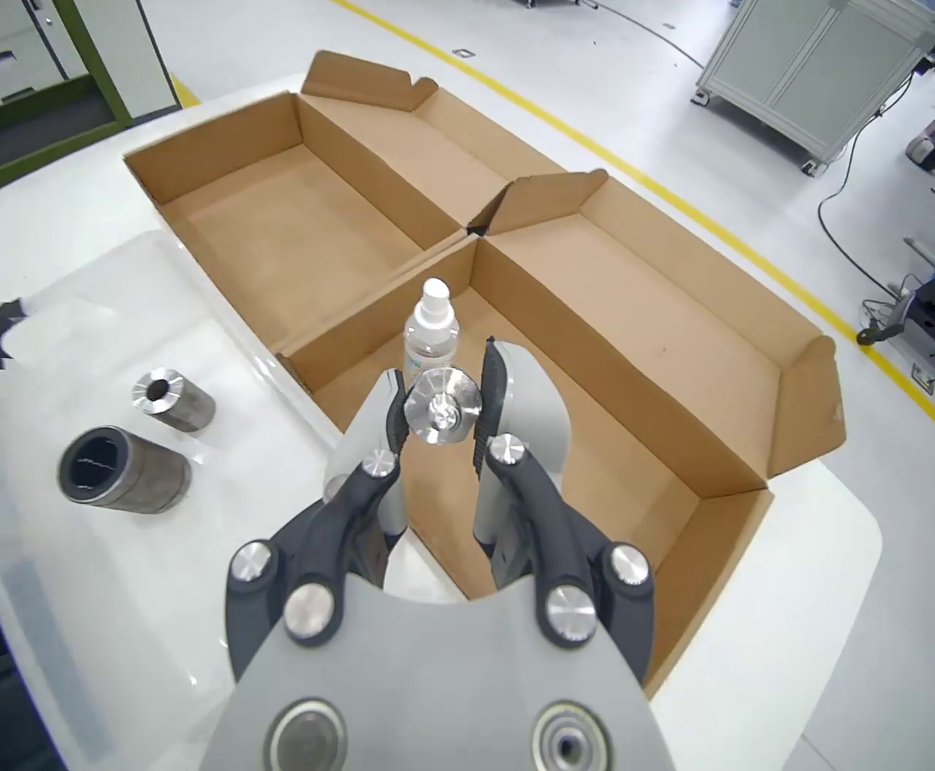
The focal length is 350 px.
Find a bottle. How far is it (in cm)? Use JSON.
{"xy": [430, 329], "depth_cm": 22.7}
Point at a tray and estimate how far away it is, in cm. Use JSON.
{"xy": [109, 622], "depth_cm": 22.8}
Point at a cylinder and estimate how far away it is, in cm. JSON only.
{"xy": [172, 399], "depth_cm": 25.6}
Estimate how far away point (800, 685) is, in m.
0.247
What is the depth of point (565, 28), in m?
2.330
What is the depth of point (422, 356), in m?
0.249
